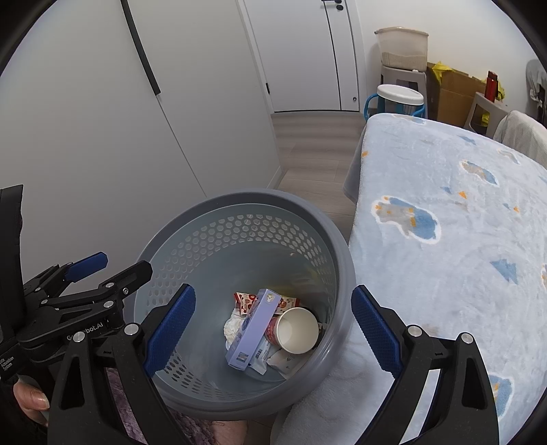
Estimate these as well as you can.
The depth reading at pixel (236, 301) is 0.382 m.
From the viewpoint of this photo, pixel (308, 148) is 1.211 m away.
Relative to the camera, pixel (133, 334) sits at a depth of 0.061 m.
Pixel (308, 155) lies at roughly 1.152 m from the camera.
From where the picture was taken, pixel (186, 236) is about 0.287 m away.
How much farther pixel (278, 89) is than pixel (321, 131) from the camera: 0.207 m.
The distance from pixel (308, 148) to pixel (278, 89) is 0.820 m.
